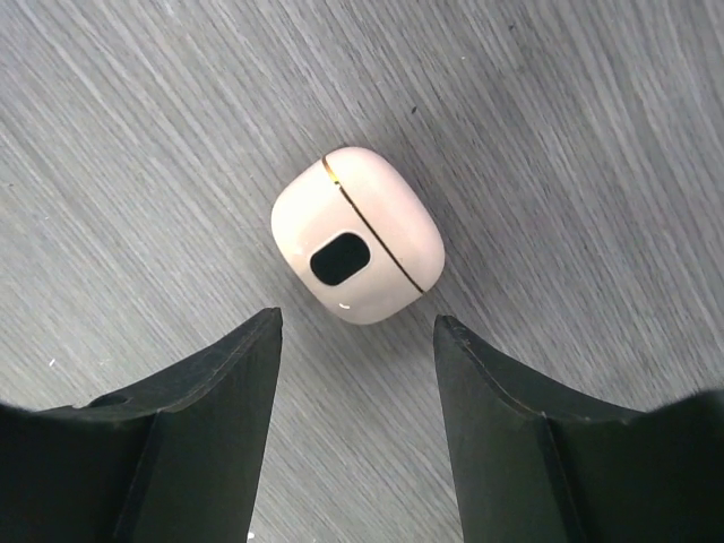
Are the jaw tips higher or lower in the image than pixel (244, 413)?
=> higher
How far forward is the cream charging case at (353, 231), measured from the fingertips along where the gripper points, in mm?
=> 9
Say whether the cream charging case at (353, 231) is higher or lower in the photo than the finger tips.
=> higher
